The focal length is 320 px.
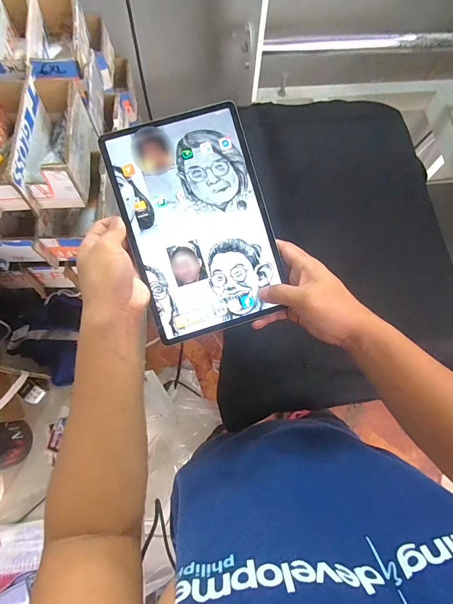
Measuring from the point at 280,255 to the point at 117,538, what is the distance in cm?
32.1

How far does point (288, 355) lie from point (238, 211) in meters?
0.251

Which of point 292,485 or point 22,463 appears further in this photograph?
point 22,463

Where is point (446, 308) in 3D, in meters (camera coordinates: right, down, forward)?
(0.386, 0.011, 0.558)

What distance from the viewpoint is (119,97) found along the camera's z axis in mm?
631

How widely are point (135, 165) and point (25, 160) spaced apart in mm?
158

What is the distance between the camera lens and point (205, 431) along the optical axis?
890mm

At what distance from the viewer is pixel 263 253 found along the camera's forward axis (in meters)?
0.372

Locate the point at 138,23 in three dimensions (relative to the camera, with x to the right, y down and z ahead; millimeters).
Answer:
(-195, -619, 704)

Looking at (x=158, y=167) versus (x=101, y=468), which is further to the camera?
(x=158, y=167)

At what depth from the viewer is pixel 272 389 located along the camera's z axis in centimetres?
50.7

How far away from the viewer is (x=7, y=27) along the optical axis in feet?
1.661

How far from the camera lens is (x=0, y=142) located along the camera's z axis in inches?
17.59

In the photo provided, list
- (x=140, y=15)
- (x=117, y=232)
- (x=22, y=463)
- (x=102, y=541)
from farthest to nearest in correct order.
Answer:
(x=140, y=15), (x=22, y=463), (x=117, y=232), (x=102, y=541)

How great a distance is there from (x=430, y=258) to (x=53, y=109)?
67.1 centimetres

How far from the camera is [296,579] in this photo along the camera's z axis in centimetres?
18.0

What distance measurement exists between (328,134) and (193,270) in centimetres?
51.4

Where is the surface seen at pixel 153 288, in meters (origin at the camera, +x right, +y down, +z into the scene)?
(-0.084, -0.015, 0.364)

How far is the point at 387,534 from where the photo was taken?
0.217 metres

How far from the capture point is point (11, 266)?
500 mm

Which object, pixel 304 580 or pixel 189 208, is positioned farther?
pixel 189 208

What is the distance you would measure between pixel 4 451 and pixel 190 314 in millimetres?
406

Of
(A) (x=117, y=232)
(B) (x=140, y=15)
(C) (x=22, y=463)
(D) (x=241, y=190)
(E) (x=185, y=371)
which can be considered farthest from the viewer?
(E) (x=185, y=371)
